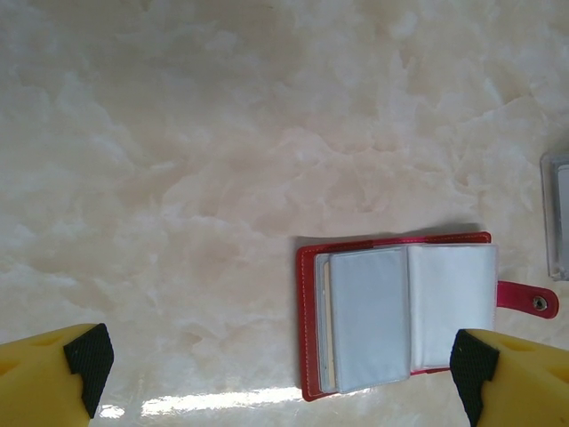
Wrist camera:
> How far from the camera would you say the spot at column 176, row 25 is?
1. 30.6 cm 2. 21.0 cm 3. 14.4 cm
2. 21.0 cm
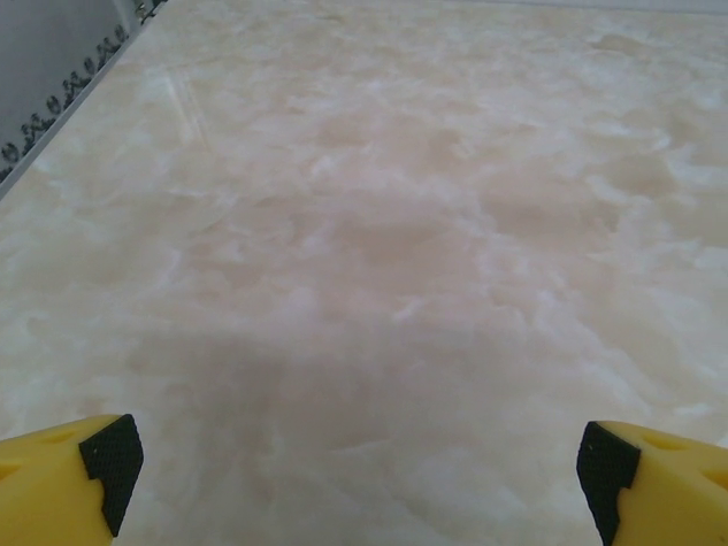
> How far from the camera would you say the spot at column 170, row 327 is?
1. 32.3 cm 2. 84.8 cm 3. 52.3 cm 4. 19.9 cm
4. 19.9 cm
